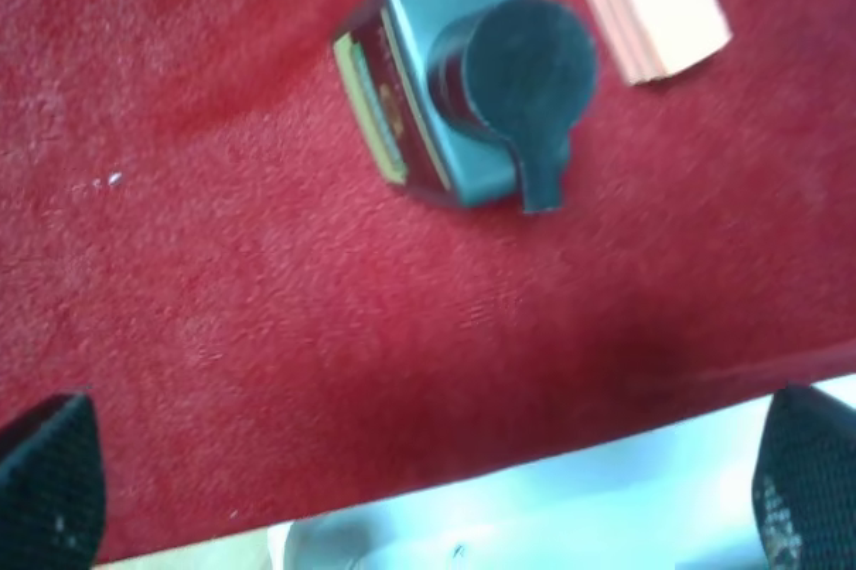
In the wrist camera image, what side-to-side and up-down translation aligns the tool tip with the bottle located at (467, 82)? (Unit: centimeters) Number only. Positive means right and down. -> (0.9, -3.4)
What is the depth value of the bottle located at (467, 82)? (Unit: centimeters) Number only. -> 18.4
